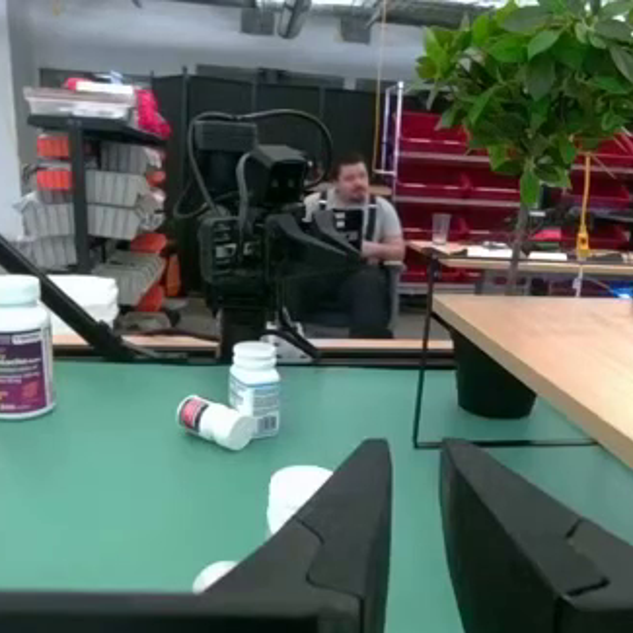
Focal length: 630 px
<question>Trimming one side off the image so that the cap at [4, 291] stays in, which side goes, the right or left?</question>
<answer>right</answer>
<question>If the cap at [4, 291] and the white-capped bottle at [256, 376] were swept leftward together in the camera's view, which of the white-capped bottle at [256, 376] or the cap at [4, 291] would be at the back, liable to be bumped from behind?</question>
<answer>the white-capped bottle</answer>
